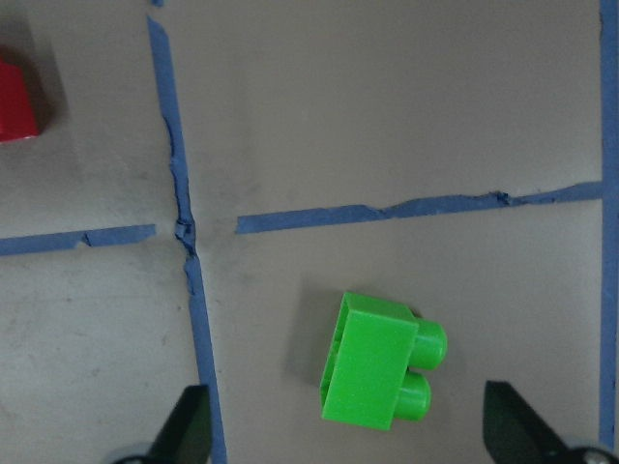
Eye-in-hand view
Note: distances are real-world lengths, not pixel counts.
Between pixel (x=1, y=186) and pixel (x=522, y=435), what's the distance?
Estimated: 27.8 cm.

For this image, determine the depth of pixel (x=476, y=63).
Maybe 24.1 cm.

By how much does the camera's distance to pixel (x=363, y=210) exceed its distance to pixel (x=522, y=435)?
It's 13.6 cm deeper.

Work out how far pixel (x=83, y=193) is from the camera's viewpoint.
25.3 cm from the camera.

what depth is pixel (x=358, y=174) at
It's roughly 25.1 cm from the lens.

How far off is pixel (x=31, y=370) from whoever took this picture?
Somewhere near 27.1 cm.

